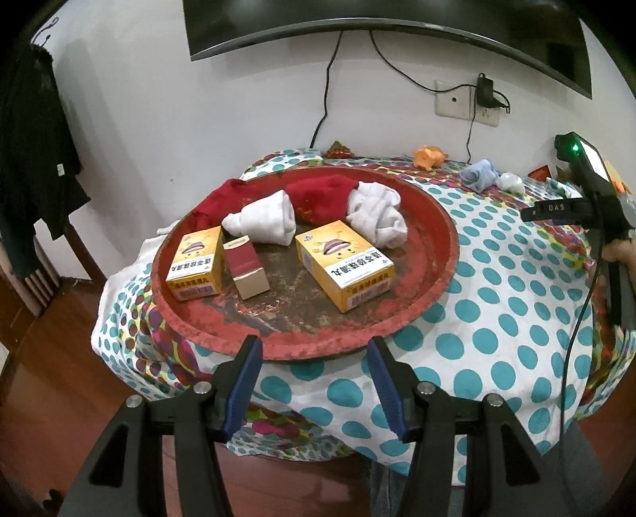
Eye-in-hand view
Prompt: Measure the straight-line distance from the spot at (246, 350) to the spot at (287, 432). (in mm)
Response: 235 mm

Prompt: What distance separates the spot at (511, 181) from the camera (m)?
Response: 0.332 m

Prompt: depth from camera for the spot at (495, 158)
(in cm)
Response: 43.4 cm

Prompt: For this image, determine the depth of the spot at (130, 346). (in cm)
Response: 34.1 cm

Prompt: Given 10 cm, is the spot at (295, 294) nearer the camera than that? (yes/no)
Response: No

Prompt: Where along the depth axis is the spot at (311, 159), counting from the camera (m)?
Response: 0.451 m

